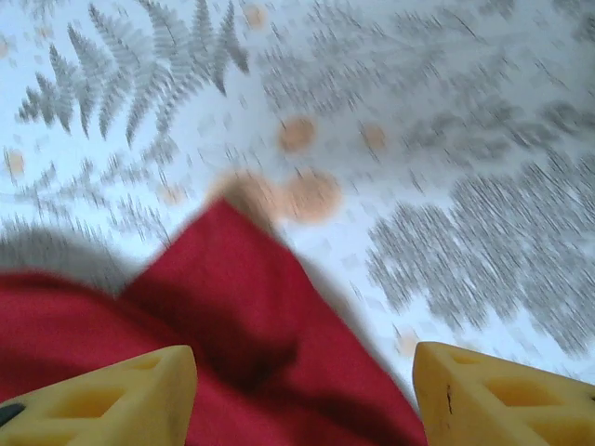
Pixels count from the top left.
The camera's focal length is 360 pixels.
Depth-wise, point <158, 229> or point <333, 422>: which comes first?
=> Point <333, 422>
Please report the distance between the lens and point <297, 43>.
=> 8.7 inches
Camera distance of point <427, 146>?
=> 8.1 inches
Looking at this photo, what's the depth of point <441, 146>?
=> 8.1 inches
